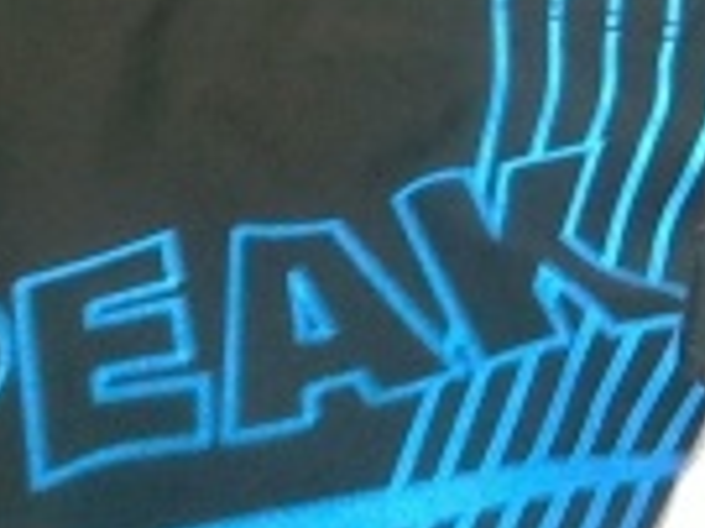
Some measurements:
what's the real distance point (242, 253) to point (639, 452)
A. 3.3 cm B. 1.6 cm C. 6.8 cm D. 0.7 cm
C. 6.8 cm
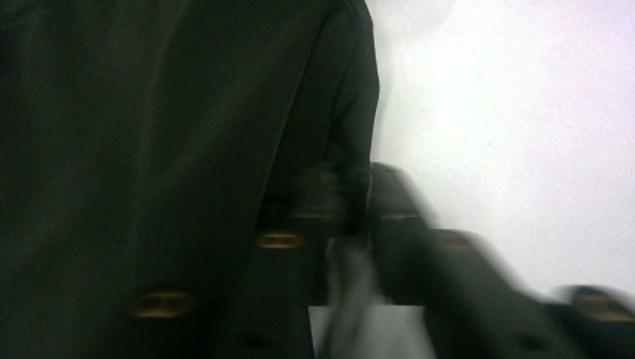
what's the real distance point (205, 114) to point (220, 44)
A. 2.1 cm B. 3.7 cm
B. 3.7 cm
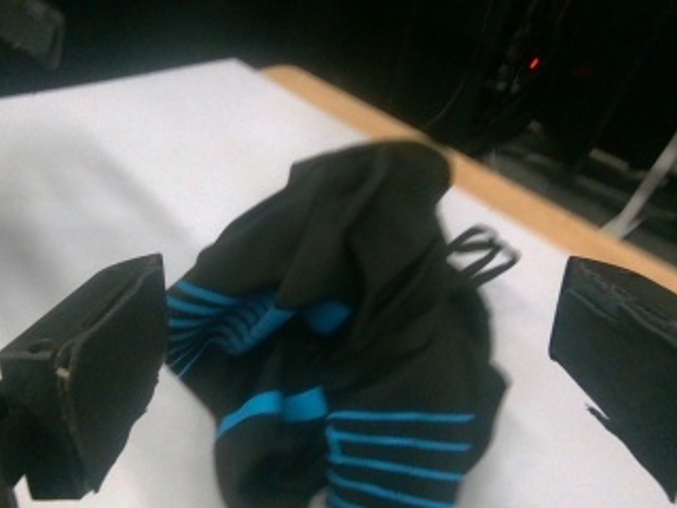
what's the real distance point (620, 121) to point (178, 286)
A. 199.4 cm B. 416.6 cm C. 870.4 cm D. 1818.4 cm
A. 199.4 cm
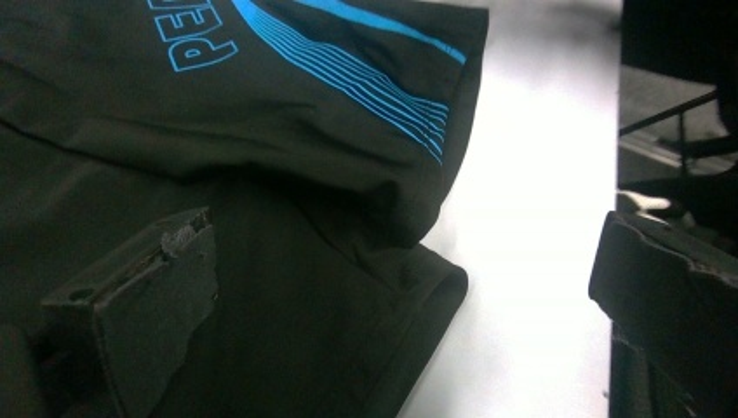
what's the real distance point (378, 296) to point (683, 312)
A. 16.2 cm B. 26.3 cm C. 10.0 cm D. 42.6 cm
C. 10.0 cm
